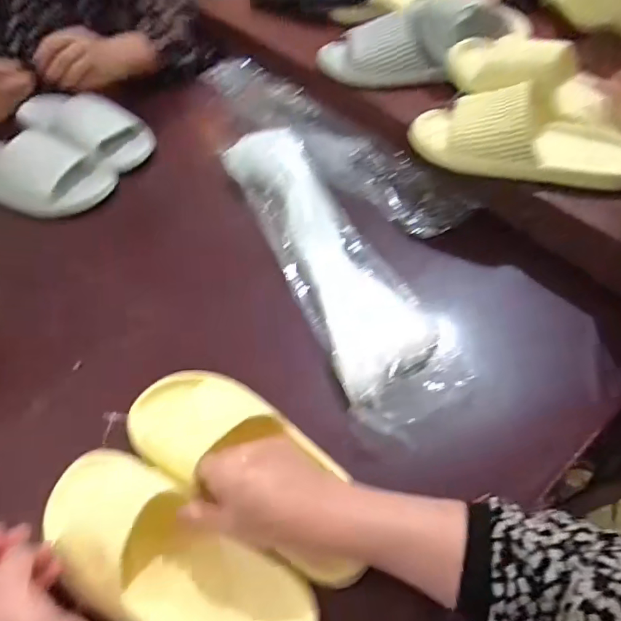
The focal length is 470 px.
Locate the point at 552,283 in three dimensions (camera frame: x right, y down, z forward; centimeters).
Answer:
(30.1, -3.3, 58.3)

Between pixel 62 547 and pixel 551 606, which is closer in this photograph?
pixel 551 606

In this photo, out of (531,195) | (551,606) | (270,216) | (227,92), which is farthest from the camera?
(227,92)

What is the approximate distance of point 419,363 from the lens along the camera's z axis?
0.491 m

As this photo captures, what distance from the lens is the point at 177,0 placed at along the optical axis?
2.937 ft

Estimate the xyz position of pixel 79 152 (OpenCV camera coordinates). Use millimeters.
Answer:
(-345, -235, 698)

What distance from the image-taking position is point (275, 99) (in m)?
0.796

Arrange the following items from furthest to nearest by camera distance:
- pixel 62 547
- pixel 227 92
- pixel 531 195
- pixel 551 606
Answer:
pixel 227 92 → pixel 531 195 → pixel 62 547 → pixel 551 606

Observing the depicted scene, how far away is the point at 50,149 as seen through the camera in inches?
26.89

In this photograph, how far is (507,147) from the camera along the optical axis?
0.541 meters

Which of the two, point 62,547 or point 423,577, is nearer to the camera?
point 423,577

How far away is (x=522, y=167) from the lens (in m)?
0.539

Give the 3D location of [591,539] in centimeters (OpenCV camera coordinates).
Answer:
(19.1, 15.6, 31.9)

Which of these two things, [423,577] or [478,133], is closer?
[423,577]

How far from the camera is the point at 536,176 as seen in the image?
1.755 feet

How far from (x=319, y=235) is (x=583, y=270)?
31.5 centimetres

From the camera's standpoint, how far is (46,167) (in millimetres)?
669

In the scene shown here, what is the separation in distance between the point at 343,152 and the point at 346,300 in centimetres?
24.7

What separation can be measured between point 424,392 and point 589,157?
0.374 meters

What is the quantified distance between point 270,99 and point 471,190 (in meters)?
0.400

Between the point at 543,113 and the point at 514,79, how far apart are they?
54 mm

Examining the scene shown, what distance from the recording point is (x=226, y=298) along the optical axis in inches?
24.46

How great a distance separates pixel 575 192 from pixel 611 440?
2.895 feet
